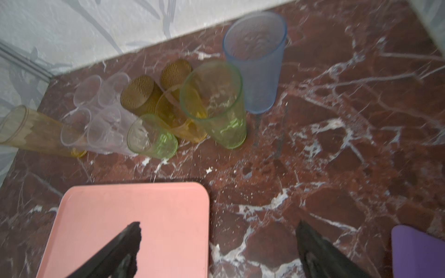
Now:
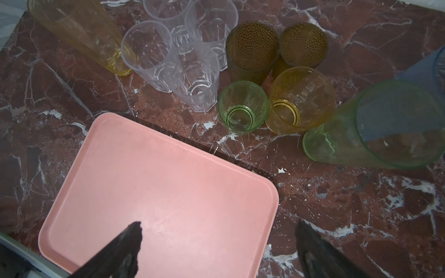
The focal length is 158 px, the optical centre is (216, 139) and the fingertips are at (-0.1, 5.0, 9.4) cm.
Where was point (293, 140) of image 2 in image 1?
[211, 141]
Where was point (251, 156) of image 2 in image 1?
[182, 170]
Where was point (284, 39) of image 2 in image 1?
[162, 77]
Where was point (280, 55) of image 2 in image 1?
[157, 88]
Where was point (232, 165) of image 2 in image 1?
[167, 184]
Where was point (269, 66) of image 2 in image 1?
[147, 99]
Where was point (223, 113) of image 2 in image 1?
[140, 148]
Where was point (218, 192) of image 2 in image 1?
[162, 213]
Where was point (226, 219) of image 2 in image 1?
[173, 236]
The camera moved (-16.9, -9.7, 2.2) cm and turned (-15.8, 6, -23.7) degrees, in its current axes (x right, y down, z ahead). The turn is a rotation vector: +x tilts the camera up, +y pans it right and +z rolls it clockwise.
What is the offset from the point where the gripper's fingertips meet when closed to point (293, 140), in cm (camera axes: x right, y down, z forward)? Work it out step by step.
Match in image 1: (211, 141)
Lens distortion: small
With the camera's turn undone = (211, 141) rotated by (15.8, -6, 23.7) degrees = (203, 92)
Disparity in x = 203 - 293 = -90 px
Pixels from centre = 203 - 216 = -13 px
Depth = (focal length × move right - pixels from centre × move ahead) / disparity = (158 × (-16.9) - (-13) × 2.2) / (-90) = (-2670.2 - (-28.6)) / (-90) = -2641.6 / (-90) = 29.4 cm
Right of the camera = (x - centre x) × depth / focal length = (293 - 216) × 29.4 / 158 = 14.3 cm
Down from the camera = (y - centre y) × depth / focal length = (140 - 139) × 29.4 / 158 = 0.2 cm
From the fingertips = (right, down, depth) - fingertips = (14.3, 0.2, 29.4) - (-0.1, 5.0, 9.4) = (14.4, -4.8, 20.0) cm
Between the fingers? no
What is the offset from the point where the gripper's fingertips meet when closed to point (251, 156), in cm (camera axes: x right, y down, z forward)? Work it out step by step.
Match in image 1: (182, 170)
Lens distortion: small
With the camera's turn undone = (182, 170) rotated by (15.8, -6, 23.7) degrees = (164, 107)
Disparity in x = 164 - 251 = -87 px
Pixels from centre = 164 - 216 = -52 px
Depth = (focal length × move right - pixels from centre × move ahead) / disparity = (158 × (-16.9) - (-52) × 2.2) / (-87) = (-2670.2 - (-114.4)) / (-87) = -2555.8 / (-87) = 29.4 cm
Right of the camera ≈ 6.6 cm
Down from the camera ≈ 3.0 cm
From the fingertips = (right, down, depth) - fingertips = (6.6, 3.0, 29.4) - (-0.1, 5.0, 9.4) = (6.7, -2.0, 20.0) cm
Between the fingers? no
